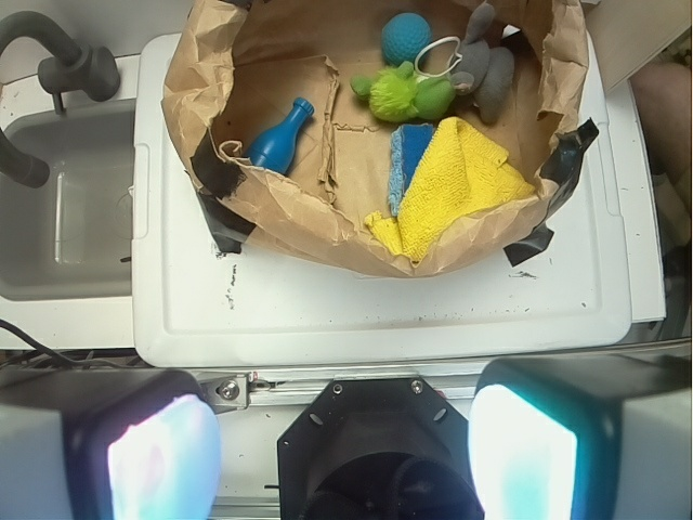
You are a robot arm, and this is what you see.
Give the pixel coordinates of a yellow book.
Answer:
Yellow book not found.
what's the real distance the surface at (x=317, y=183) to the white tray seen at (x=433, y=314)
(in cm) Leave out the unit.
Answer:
13.8
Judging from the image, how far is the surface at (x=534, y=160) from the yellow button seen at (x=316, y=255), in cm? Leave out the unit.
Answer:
Not found.
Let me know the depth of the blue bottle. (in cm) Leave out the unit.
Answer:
27.1
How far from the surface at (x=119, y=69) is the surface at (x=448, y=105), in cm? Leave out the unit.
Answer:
30.9
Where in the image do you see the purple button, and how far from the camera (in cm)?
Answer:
Purple button not visible.
